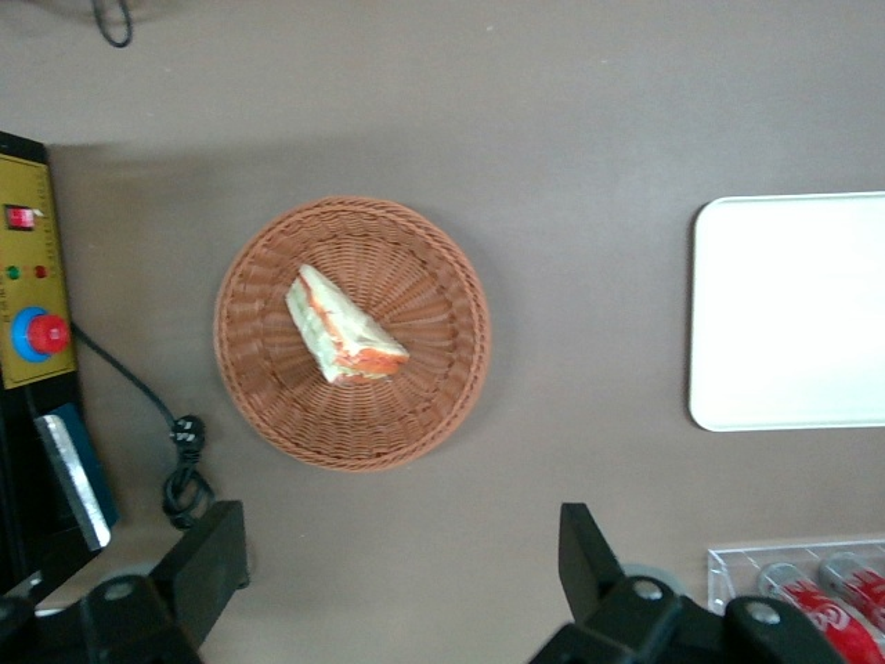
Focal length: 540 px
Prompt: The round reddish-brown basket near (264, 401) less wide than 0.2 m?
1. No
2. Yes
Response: 1.

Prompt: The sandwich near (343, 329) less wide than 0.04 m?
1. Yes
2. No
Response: 2.

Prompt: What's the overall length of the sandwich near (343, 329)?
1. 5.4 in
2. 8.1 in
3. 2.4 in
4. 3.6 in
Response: 1.

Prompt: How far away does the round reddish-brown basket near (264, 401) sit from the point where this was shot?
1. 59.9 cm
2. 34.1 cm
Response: 1.

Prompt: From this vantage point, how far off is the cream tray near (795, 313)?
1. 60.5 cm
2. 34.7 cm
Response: 1.

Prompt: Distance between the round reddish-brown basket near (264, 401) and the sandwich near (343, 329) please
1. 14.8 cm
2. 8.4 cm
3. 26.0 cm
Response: 1.

